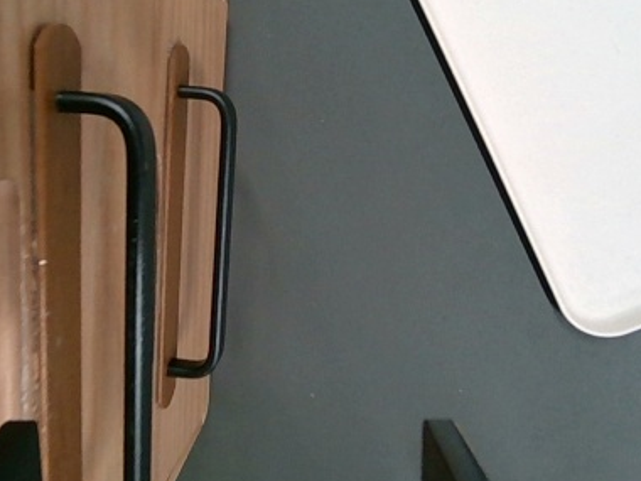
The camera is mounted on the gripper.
Comparing how far the spot at pixel (100, 427) and the spot at pixel (282, 34) are from the camera, the nearer is the spot at pixel (100, 427).
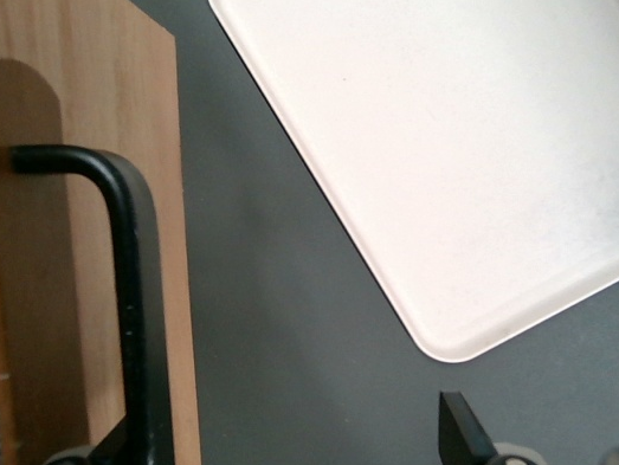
Comparing how far the spot at pixel (565, 131) and the spot at pixel (39, 65) are from the camera, the nearer is the spot at pixel (39, 65).
